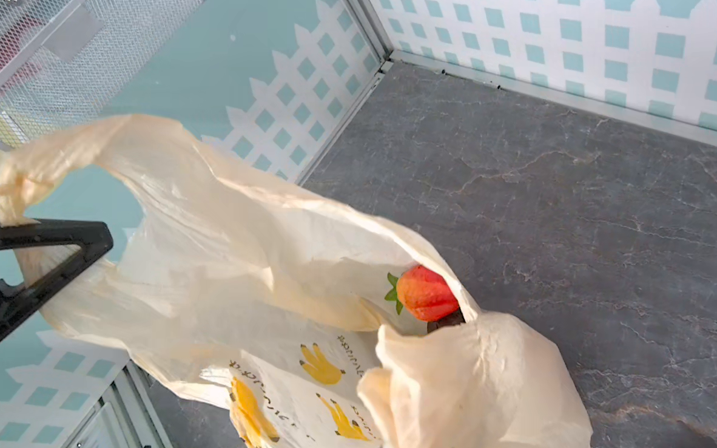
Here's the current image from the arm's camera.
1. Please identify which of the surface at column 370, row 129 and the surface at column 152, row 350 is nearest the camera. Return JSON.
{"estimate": "surface at column 152, row 350"}
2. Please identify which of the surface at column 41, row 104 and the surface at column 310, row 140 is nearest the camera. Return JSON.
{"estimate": "surface at column 41, row 104"}
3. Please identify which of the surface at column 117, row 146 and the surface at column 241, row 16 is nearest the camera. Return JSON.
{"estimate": "surface at column 117, row 146"}
